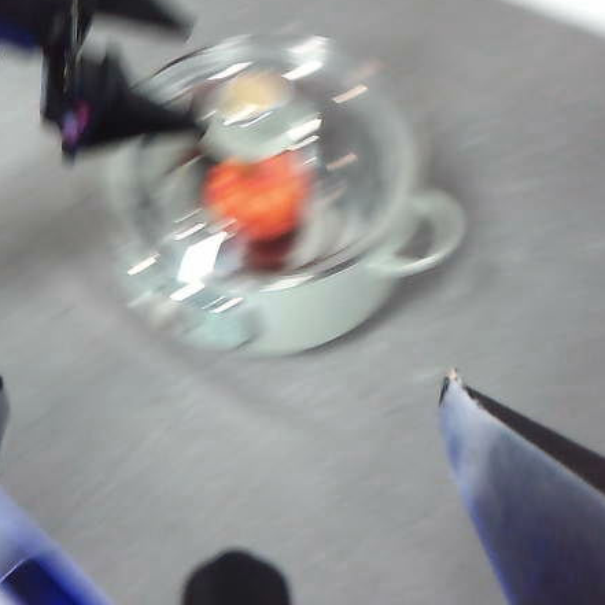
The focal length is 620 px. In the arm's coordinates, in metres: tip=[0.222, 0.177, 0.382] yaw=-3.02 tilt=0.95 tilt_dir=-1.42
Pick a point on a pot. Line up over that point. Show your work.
Pot: at (325, 309)
Spot straight below the gripper: (241, 591)
Gap right in the picture ≈ 0.065 m
Gap up in the picture ≈ 0.174 m
Picture right, in the arm's axes = (cos(yaw), sin(yaw)) = (cos(-3.02), sin(-3.02)) = (-0.993, -0.121)
Picture up, in the arm's axes = (-sin(yaw), cos(yaw)) = (0.121, -0.993)
Move = gap right · picture right + gap up · picture up = 0.065 · (-0.993, -0.121) + 0.174 · (0.121, -0.993) = (-0.043, -0.181) m
Target = tip + move = (0.222, 0.177) + (-0.043, -0.181) = (0.179, -0.004) m
Distance to move = √((-0.043)² + (-0.181)²) = 0.186 m
Lined up before the move (within 0.02 m)? 0.186 ≥ 0.02, so no
